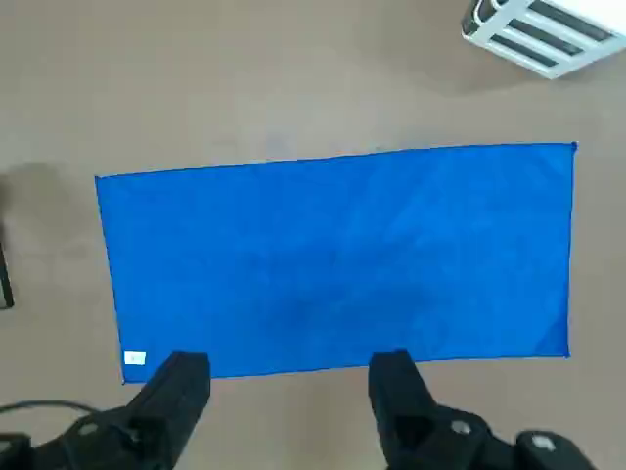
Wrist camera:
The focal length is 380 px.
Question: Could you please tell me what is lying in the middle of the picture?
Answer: It is a blue cloth, laid out flat.

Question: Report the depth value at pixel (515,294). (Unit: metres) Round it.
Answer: 0.61 meters

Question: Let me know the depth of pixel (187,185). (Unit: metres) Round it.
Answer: 0.59 meters

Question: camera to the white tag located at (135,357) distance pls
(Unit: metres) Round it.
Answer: 0.63 meters

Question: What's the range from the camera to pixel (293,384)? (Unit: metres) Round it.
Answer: 0.64 meters

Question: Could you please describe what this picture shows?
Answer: A blue cloth lies spread out on a beige surface, with two black gripper fingers at the bottom edge and part of a white slotted object at the upper right.

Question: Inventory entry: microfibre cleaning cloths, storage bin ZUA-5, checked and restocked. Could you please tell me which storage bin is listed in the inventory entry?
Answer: Storage bin ZUA-5.

